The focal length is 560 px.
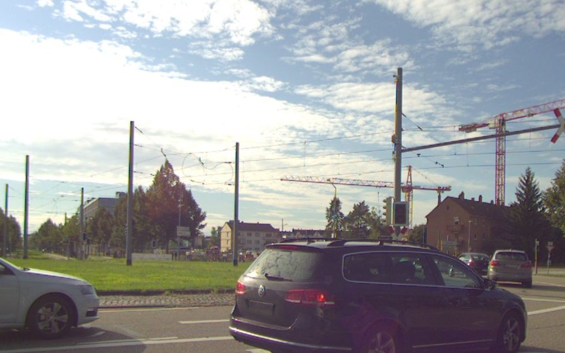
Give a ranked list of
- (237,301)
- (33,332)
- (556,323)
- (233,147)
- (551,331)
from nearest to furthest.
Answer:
(237,301)
(33,332)
(551,331)
(556,323)
(233,147)

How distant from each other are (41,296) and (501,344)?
6.80 m

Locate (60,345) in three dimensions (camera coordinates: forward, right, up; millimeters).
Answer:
(7278, -2956, -2153)

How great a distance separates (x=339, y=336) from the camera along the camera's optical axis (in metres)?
5.59

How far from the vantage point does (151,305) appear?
1168 cm

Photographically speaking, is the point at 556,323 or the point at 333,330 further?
the point at 556,323

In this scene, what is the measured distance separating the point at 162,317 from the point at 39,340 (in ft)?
9.09

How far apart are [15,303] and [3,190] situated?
64129 millimetres

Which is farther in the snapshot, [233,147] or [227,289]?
[233,147]

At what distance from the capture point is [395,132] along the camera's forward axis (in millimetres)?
23933

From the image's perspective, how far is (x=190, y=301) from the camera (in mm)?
5830

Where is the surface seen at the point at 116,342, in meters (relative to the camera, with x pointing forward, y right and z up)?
(7.57, -2.29, -2.20)

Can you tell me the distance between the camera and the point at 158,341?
765 cm

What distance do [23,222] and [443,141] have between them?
37512mm

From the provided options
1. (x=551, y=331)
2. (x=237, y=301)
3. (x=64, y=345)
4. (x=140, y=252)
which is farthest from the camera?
(x=140, y=252)

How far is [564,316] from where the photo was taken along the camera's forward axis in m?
11.9

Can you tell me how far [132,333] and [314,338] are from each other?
383 centimetres

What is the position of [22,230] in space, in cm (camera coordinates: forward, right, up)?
(4709, -2182, -440)

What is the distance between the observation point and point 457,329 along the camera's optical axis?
6961 millimetres

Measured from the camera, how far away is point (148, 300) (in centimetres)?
1214

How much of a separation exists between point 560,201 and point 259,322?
48964 millimetres

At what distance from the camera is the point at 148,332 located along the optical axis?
8.44m

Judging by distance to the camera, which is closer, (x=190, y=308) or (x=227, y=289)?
(x=227, y=289)
